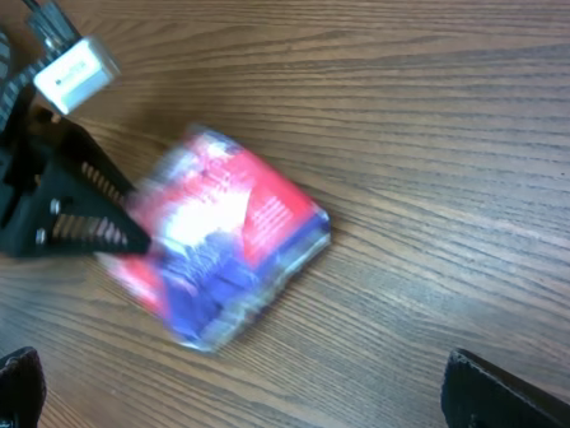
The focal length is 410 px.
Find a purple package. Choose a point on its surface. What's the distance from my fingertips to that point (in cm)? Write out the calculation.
Where the fingertips would meet: at (239, 371), depth ≈ 9.5 cm
Purple package: at (234, 223), depth ≈ 28.2 cm
Forward = object depth − fingertip depth = 28.2 − 9.5 = 18.7 cm
Right of the fingertips ≈ -0.4 cm
Down from the fingertips ≈ -3.2 cm
Total distance = √(forward² + right² + down²) = √(18.7² + (-0.4)² + (-3.2)²) = 19.0 cm
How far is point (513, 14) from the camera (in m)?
0.274
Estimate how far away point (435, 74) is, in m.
0.292
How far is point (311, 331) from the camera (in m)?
0.306
